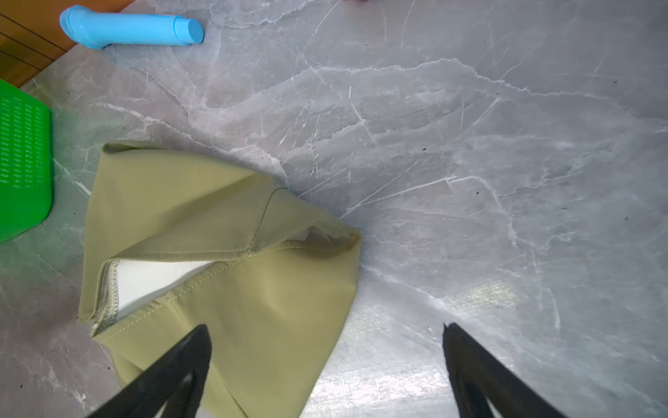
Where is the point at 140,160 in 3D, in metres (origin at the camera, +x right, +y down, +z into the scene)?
(-0.195, -0.041, 0.246)

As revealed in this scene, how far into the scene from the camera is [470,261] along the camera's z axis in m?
0.192

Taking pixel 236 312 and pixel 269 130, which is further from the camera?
pixel 269 130

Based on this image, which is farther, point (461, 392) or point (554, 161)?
point (554, 161)

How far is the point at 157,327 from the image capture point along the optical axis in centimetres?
17.6

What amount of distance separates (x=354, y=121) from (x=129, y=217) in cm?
25.2

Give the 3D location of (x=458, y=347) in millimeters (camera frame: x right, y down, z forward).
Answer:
(47, 48, 84)

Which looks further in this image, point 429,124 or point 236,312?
point 429,124

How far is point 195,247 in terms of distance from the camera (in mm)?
170

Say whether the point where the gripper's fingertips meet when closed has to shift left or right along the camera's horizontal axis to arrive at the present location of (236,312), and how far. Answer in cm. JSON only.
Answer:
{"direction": "left", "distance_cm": 6.9}

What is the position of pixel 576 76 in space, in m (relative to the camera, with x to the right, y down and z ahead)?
(0.201, -0.094, 0.187)

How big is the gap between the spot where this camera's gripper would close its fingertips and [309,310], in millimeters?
103

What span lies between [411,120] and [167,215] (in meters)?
0.259

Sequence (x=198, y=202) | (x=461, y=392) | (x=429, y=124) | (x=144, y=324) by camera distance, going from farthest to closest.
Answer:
(x=198, y=202) > (x=429, y=124) > (x=144, y=324) > (x=461, y=392)

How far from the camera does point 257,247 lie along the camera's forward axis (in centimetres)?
16.0

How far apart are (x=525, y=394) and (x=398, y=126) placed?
0.199 meters

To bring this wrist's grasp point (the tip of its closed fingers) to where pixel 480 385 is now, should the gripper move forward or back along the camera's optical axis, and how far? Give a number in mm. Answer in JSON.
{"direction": "back", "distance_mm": 22}

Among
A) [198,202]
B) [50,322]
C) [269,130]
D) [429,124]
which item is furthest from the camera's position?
[50,322]

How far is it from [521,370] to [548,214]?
0.111 meters

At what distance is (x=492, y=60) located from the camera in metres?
0.207

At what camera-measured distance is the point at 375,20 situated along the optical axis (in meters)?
0.244

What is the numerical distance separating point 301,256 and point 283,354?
0.259 ft

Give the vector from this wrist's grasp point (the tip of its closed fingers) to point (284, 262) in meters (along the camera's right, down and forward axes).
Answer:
(-0.031, -0.007, 0.088)

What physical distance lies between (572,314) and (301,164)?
0.247m

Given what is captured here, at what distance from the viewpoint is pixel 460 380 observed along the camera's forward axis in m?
0.083

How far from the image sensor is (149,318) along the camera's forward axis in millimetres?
174

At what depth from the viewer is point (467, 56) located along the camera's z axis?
0.700 ft
